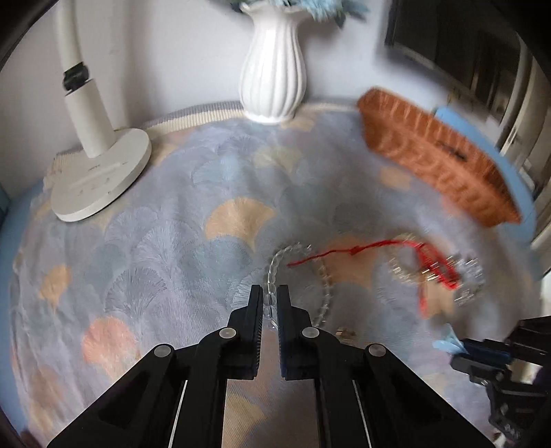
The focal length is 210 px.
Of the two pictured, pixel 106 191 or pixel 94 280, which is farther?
pixel 106 191

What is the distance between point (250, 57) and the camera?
188 mm

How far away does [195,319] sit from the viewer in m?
0.124

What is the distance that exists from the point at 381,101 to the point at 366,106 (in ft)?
0.508

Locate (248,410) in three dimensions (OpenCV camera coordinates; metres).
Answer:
(-0.013, 0.103, 0.093)

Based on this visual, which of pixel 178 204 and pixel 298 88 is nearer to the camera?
pixel 178 204

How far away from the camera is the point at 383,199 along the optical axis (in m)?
0.199

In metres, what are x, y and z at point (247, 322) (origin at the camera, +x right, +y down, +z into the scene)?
(-0.010, 0.039, 0.088)

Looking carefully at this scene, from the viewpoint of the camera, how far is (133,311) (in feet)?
0.394

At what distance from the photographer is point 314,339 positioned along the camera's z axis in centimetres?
7.4

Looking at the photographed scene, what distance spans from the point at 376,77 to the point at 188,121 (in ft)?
1.311

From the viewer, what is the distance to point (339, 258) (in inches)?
6.17

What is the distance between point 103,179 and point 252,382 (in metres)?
0.239

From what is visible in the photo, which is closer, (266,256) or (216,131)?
(266,256)

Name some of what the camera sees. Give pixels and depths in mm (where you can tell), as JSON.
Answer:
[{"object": "clear bead bracelet", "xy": [299, 280]}, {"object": "fan-patterned tabletop", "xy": [165, 241], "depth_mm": 154}]

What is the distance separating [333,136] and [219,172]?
0.542 feet

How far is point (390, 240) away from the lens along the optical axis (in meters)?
0.167

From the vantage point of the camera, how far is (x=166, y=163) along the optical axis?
207mm
